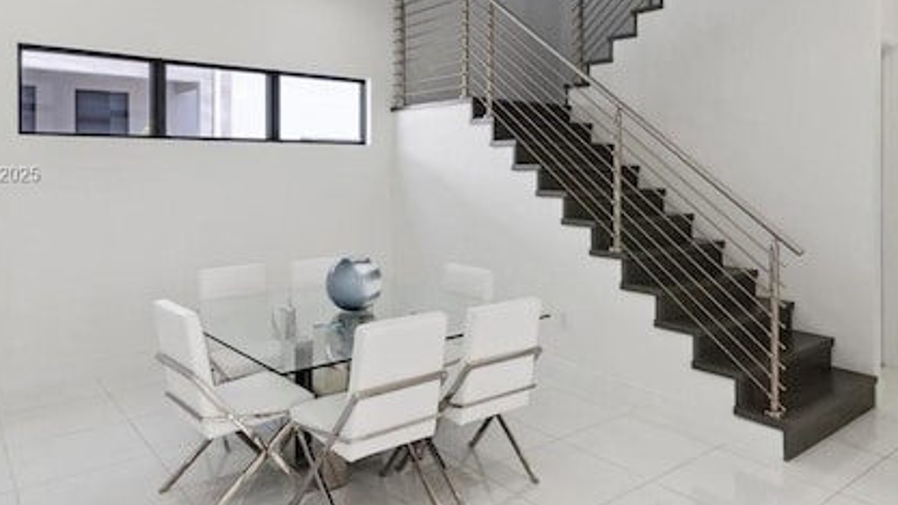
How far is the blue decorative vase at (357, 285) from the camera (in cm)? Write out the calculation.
Endpoints: (325, 285), (382, 285)
Physical size ≈ 29.5 cm
Apparent size = 382 - 325 = 57 px
Focal length ≈ 660 px
Depth = focal length × physical size / apparent size = 660 × 29.5 / 57 = 341.6 cm
